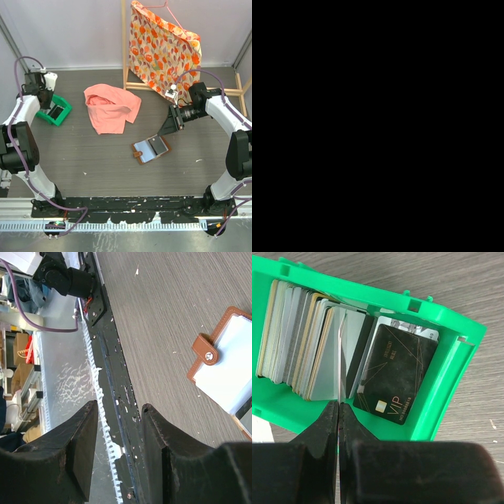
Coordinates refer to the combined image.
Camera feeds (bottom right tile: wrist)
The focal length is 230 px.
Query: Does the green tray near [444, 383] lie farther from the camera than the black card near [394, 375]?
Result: no
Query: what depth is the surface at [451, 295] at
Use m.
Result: 0.210 meters
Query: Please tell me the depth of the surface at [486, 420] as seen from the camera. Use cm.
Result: 23.1 centimeters
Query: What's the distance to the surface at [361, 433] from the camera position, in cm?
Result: 9.0 centimeters
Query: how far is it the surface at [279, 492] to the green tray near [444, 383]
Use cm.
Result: 16.8 centimeters
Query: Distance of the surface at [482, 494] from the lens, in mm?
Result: 32 millimeters
